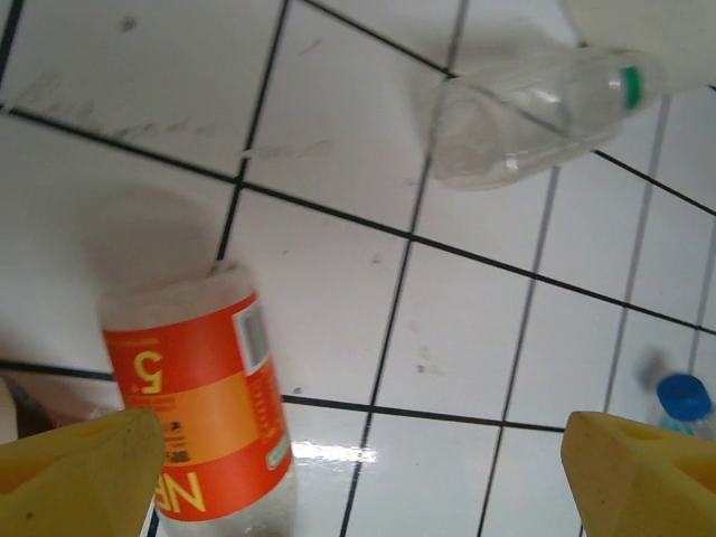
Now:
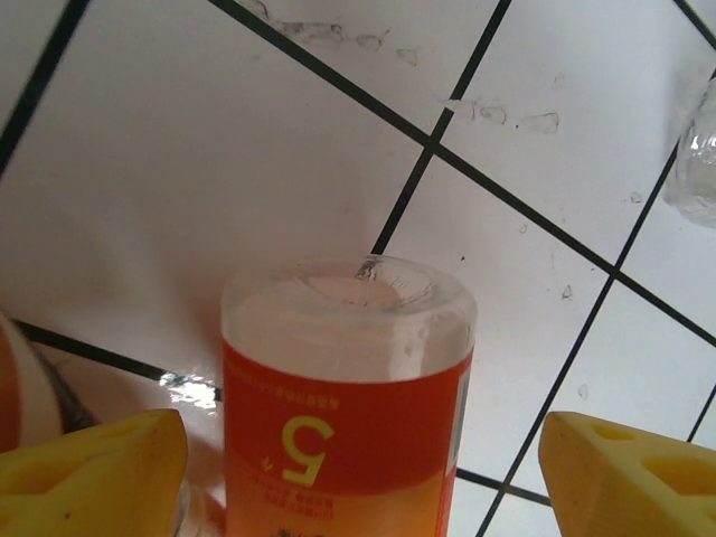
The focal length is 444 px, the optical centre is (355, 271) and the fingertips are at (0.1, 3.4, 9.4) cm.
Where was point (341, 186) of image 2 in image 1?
[181, 223]
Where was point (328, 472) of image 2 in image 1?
[166, 381]
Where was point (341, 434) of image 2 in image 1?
[165, 357]
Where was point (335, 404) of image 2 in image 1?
[156, 340]
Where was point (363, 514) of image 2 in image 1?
[194, 401]
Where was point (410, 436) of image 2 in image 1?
[207, 349]
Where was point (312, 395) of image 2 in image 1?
[143, 339]
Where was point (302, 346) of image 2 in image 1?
[135, 315]
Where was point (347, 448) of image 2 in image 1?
[171, 364]
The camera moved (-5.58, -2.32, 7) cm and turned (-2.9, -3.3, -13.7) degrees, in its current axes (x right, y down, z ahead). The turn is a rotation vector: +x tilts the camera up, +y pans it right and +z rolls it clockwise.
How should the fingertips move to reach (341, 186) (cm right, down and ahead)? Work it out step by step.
Same point in image 1: (181, 223)
Lens distortion: small
Corrected for the turn = (181, 223) rotated by (2.9, 3.3, 13.7) degrees = (227, 165)
Disparity in x = 227 - 341 = -114 px
Pixels from centre = 227 - 355 = -128 px
Depth = (focal length * move right - pixels from centre * move ahead) / disparity = (444 * (-5.58) - (-128) * 7) / (-114) = (-2477.52 - (-896)) / (-114) = -1581.52 / (-114) = 13.9 cm
Right of the camera = (x - centre x) * depth / focal length = (341 - 355) * 13.9 / 444 = -0.4 cm
Down from the camera = (y - centre y) * depth / focal length = (186 - 271) * 13.9 / 444 = -2.7 cm
From the fingertips = (right, down, depth) - fingertips = (-0.4, -2.7, 13.9) - (0.1, 3.4, 9.4) = (-0.5, -6.1, 4.5) cm
Between the fingers? no
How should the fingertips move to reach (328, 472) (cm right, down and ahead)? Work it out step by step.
Same point in image 1: (166, 381)
Lens distortion: small
Corrected for the turn = (166, 381) rotated by (2.9, 3.3, 13.7) degrees = (180, 312)
Disparity in y = 312 - 472 = -160 px
Pixels from centre = 312 - 271 = 41 px
Depth = (focal length * move down - pixels from centre * move ahead) / disparity = (444 * (-2.32) - 41 * 7) / (-160) = (-1030.08 - 287) / (-160) = -1317.08 / (-160) = 8.2 cm
Right of the camera = (x - centre x) * depth / focal length = (328 - 355) * 8.2 / 444 = -0.5 cm
Down from the camera = (y - centre y) * depth / focal length = (472 - 271) * 8.2 / 444 = 3.7 cm
From the fingertips = (right, down, depth) - fingertips = (-0.5, 3.7, 8.2) - (0.1, 3.4, 9.4) = (-0.6, 0.3, -1.2) cm
Between the fingers? yes
